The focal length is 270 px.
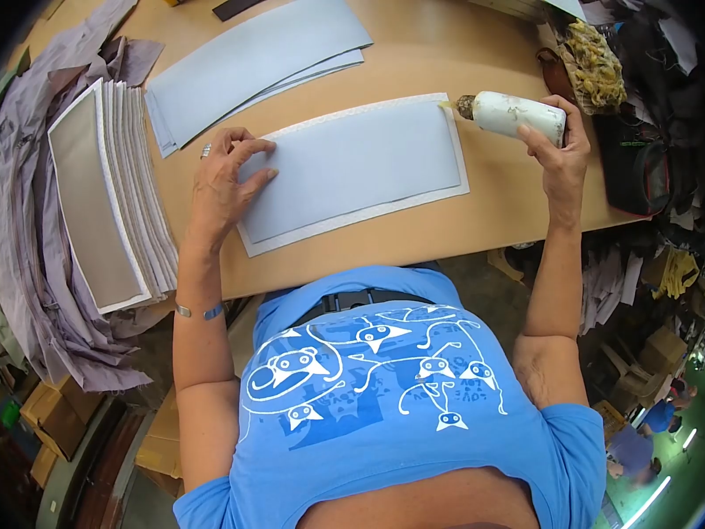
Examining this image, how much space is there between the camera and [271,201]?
0.968ft

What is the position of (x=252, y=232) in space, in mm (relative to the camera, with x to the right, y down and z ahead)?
(-119, -39, 306)

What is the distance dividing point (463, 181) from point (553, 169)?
0.420ft

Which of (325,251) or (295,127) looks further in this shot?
(325,251)

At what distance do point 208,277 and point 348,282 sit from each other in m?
0.148

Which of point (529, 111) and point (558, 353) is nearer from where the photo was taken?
point (529, 111)

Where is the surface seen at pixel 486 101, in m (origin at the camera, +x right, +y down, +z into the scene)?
(0.131, -0.164, 0.207)

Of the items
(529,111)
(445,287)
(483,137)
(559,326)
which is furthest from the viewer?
(445,287)

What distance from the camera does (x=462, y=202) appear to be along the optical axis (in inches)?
12.36

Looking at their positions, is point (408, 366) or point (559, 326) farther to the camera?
point (559, 326)

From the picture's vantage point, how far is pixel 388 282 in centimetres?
29.7

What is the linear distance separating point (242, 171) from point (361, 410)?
0.262 meters

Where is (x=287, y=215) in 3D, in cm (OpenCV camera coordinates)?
(-7.5, -5.6, 30.2)

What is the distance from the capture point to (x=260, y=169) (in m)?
0.274

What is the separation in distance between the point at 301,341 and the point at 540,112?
0.972 feet

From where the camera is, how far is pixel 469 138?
282mm

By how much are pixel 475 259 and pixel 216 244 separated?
1.166 metres

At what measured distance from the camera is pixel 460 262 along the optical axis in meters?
1.195

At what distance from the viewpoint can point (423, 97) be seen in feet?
0.868

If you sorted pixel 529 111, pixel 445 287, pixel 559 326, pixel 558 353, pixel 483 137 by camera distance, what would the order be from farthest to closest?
pixel 445 287 → pixel 483 137 → pixel 559 326 → pixel 558 353 → pixel 529 111

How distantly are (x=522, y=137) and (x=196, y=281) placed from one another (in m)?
0.341

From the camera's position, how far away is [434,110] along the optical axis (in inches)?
10.60

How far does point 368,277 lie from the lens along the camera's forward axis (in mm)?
297
